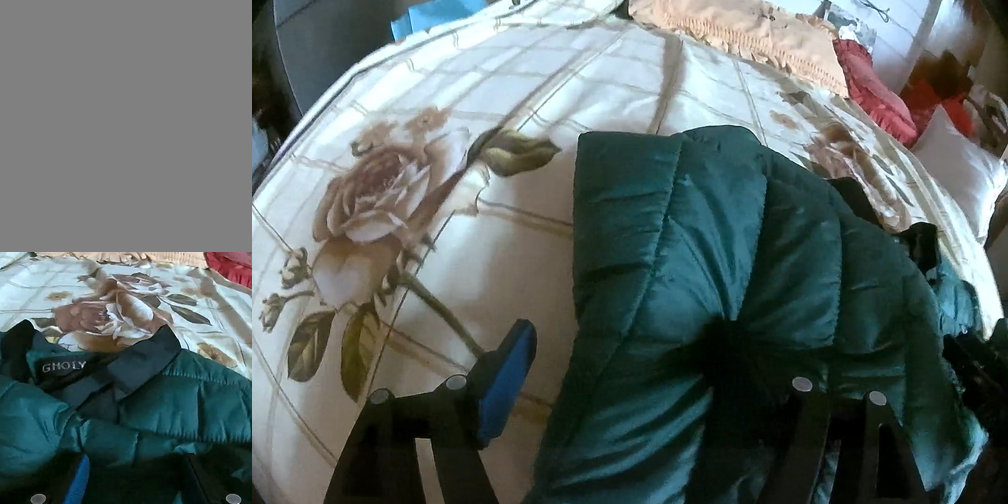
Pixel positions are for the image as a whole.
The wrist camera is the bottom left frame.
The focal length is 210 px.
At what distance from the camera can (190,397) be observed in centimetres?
14.2

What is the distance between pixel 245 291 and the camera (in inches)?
17.88

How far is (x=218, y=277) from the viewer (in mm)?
576

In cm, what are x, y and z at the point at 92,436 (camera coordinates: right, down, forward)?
(-2.0, 3.3, 11.7)

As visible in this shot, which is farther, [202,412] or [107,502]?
[202,412]

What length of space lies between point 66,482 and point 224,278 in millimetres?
689

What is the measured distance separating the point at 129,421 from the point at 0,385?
85mm

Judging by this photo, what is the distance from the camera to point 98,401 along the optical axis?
0.133 meters

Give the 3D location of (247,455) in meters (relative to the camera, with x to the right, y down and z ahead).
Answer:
(0.076, 0.046, 0.109)

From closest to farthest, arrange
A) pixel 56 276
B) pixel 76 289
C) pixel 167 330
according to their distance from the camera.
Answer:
pixel 167 330 → pixel 76 289 → pixel 56 276

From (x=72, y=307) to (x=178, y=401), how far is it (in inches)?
8.66

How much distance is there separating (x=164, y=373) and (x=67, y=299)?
0.228m

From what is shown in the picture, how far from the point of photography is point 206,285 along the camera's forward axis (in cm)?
39.9

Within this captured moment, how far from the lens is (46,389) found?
0.137 meters

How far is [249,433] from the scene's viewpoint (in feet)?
0.401

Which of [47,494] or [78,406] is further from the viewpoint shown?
[78,406]

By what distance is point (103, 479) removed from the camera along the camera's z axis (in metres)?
0.100

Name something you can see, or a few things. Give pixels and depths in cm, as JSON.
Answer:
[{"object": "collar label", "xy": [62, 367], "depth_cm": 15.7}, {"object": "red cushion", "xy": [237, 258], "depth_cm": 61.4}]
